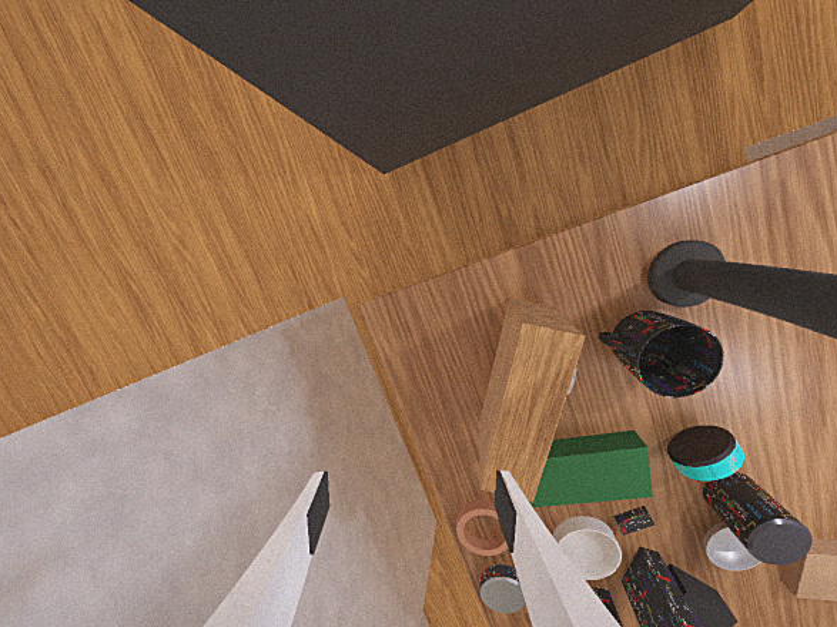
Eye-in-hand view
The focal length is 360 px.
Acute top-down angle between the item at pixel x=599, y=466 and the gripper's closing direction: 14°
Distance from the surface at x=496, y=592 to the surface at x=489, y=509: 170 millimeters
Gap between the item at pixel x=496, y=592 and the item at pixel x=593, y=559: 79 millimeters
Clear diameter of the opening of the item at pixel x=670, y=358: 91 millimeters
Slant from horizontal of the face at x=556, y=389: 0°
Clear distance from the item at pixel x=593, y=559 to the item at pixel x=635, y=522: 14 millimeters
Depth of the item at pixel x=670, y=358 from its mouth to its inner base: 103 millimeters
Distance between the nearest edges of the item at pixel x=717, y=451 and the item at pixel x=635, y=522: 100 millimeters
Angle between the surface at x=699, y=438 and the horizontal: 90°
